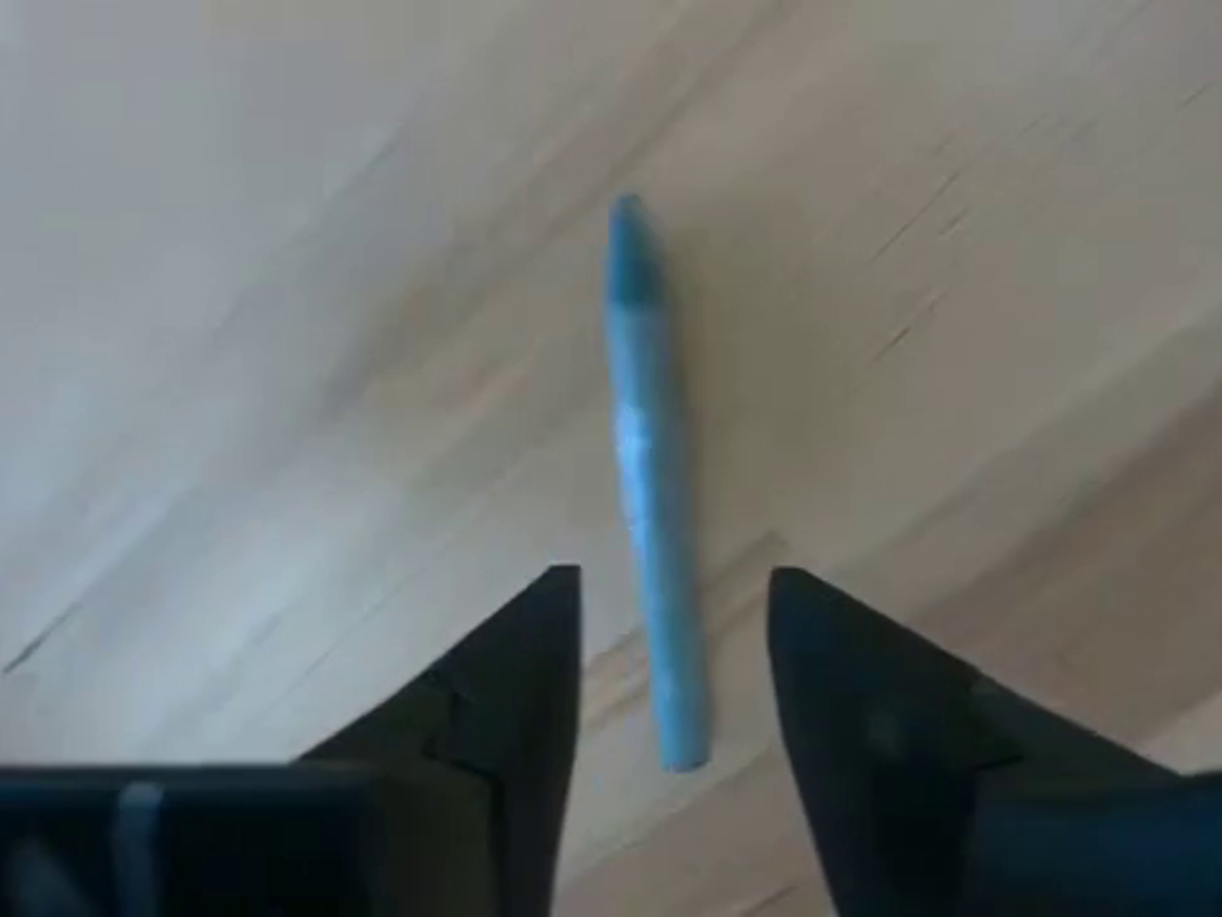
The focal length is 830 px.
The blue-grey pen measures 0.011 metres across.
The estimated depth of the blue-grey pen from the camera is 0.126 metres.
